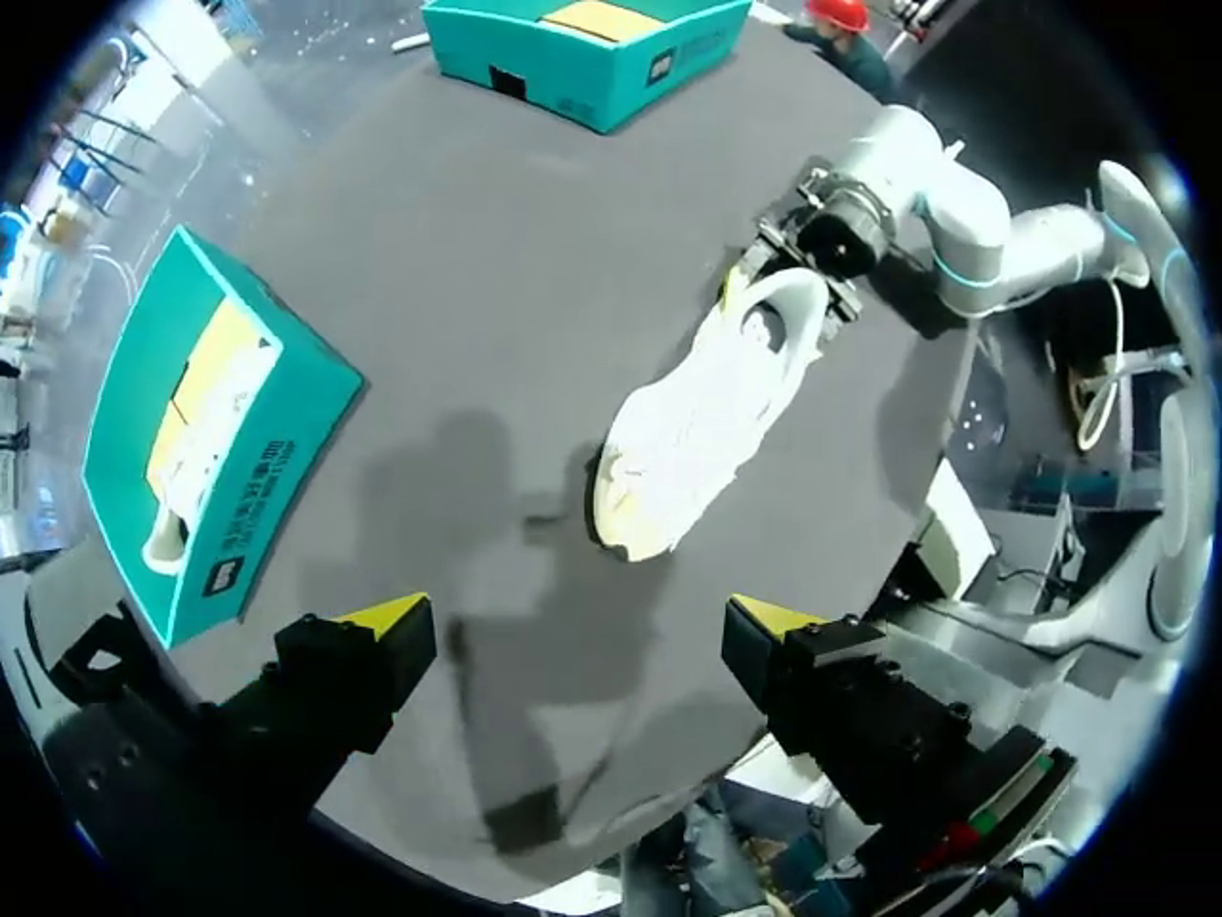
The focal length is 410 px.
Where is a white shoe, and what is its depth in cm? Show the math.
Location: (684, 430)
Edge pixels: (669, 374), (757, 448)
Size in the image = √((757 - 669)² + (448 - 374)²) = 115 px
Actual size ≈ 9.3 cm
Distance = focal length × actual size / size in the image = 410 × 9.3 / 115 = 33.2 cm
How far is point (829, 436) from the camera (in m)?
0.395
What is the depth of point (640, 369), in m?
0.379
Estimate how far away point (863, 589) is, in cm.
39.8
